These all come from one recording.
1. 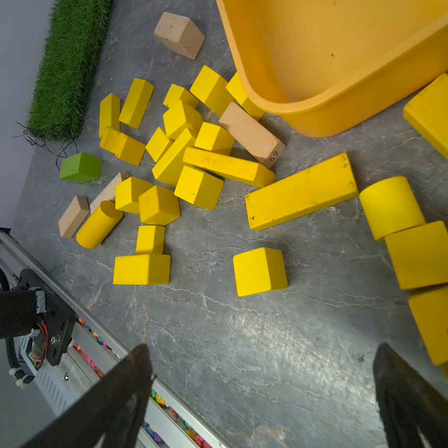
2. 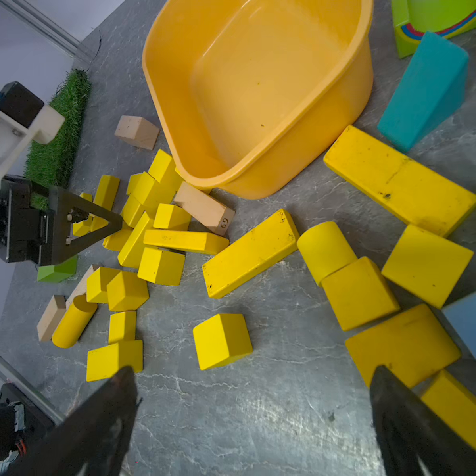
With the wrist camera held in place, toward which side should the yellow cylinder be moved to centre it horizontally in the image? Left
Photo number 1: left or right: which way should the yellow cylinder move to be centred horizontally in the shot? Left
